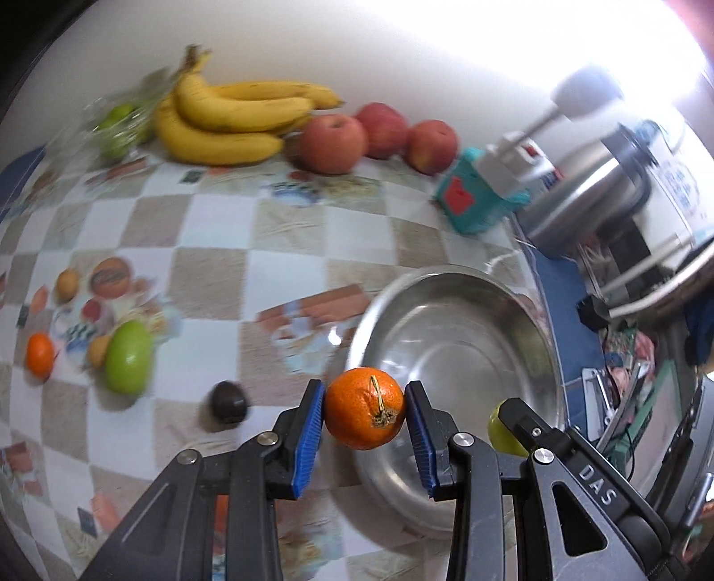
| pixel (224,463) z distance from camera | 3 in |
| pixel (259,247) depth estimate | 8 in |
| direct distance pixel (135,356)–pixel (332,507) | 7 in |
